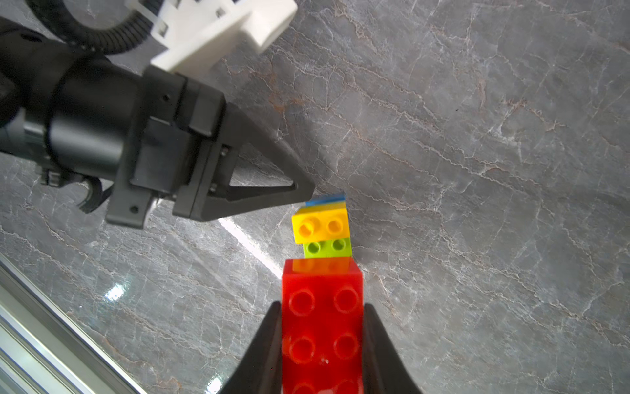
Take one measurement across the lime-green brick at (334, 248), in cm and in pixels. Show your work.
True size ≈ 2.8 cm
Opposite edges: (304, 253), (351, 246)
Apparent size = √((351 − 304)² + (253 − 246)²) = 48 px
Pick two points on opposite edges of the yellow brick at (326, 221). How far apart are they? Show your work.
True size ≈ 3.1 cm
Opposite edges: (292, 226), (348, 219)
Apparent size = √((348 − 292)² + (226 − 219)²) = 56 px
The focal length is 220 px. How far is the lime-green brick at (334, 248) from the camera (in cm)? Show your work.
Depth = focal length × true size ÷ apparent size = 220 × 2.8 ÷ 48 = 12.8 cm
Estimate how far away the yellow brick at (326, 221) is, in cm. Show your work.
Depth = focal length × true size ÷ apparent size = 220 × 3.1 ÷ 56 = 12.2 cm
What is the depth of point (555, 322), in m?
0.186
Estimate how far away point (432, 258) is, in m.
0.189
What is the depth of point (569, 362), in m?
0.188
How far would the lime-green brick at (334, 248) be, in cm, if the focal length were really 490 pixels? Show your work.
Depth = focal length × true size ÷ apparent size = 490 × 2.8 ÷ 48 = 28.6 cm
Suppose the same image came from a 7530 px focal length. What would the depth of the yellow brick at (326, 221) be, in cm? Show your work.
Depth = focal length × true size ÷ apparent size = 7530 × 3.1 ÷ 56 = 416.8 cm
